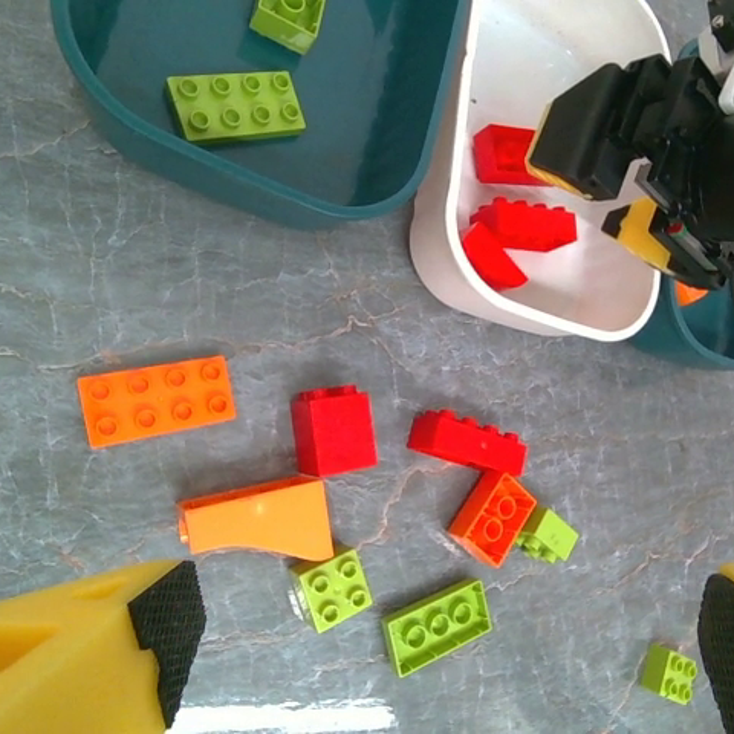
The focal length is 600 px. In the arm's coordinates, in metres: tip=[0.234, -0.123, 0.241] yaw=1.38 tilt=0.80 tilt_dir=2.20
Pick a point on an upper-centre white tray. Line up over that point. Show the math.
Upper-centre white tray: pixel (551, 54)
Where the gripper would land: (181, 486)
Offset right in the picture ≈ 0.242 m
Offset up in the picture ≈ 0.297 m
Picture right, in the arm's axes = (cos(yaw), sin(yaw)) = (cos(1.38), sin(1.38)) = (0.190, 0.982)
Picture up, in the arm's axes = (-sin(yaw), cos(yaw)) = (-0.982, 0.190)
Move = offset right × picture right + offset up × picture up = 0.242 × (0.190, 0.982) + 0.297 × (-0.982, 0.190) = (-0.246, 0.294) m
Goal = tip + move = (0.234, -0.123) + (-0.246, 0.294) = (-0.012, 0.171) m
Distance to move = √((-0.246)² + 0.294²) = 0.383 m
Lined up before moving (within 0.02 m)? 0.383 ≥ 0.02, so no
